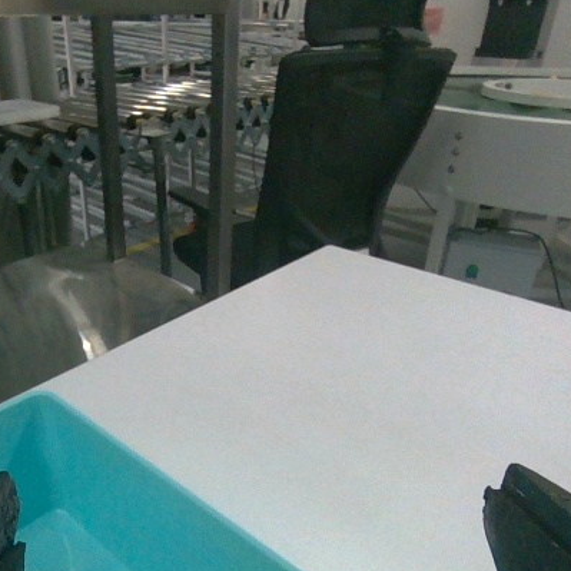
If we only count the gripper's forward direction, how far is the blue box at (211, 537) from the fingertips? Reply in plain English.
Projected onto the approach axis, the distance from the fingertips to the blue box at (211, 537) comes to 13.0 centimetres.
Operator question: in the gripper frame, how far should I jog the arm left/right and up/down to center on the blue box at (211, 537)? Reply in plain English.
The sideways and vertical offset from the gripper's axis to the blue box at (211, 537) is 0.8 centimetres to the left and 16.2 centimetres down.
